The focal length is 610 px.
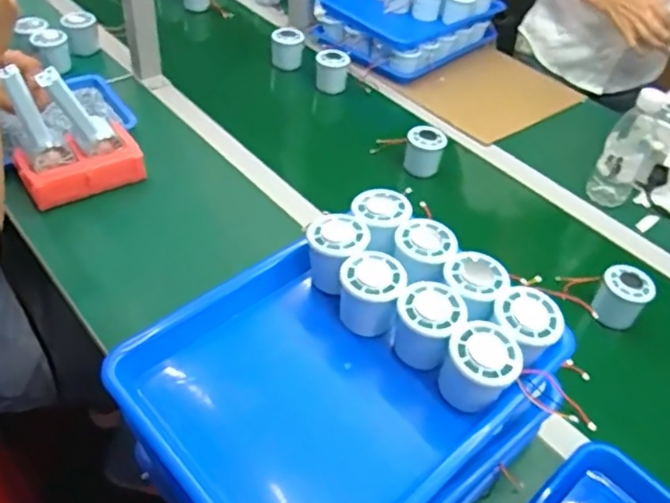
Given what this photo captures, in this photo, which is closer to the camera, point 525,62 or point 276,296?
point 276,296

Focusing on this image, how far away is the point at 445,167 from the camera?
4.535ft

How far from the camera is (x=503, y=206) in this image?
1407 millimetres

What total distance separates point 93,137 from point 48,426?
71.3 cm

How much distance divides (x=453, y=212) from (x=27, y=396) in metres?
0.96

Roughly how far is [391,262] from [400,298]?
0.137 feet

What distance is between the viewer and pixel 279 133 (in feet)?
4.03

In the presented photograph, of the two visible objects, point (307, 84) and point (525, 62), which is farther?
point (525, 62)

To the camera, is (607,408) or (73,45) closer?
(607,408)

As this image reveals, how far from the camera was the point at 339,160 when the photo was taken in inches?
47.48

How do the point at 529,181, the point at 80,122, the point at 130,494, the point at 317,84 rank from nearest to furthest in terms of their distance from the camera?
1. the point at 80,122
2. the point at 529,181
3. the point at 317,84
4. the point at 130,494

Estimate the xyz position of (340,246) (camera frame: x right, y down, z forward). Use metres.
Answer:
(0.005, -0.005, 0.553)

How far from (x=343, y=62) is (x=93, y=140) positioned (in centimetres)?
46.6

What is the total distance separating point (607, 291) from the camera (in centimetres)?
73.8

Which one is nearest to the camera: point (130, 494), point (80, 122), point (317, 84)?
point (80, 122)

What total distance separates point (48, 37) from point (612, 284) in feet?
3.24

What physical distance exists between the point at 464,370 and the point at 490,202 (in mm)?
990

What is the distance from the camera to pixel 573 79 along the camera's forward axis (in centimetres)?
127.4

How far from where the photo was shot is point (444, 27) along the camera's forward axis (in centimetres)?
118.3

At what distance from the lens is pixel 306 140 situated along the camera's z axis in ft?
3.90

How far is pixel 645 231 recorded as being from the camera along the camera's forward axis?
0.91m

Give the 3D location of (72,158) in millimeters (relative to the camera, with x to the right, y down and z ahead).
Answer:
(-357, -127, 831)

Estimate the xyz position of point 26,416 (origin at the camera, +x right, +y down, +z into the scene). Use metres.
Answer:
(-0.628, 0.336, 1.243)
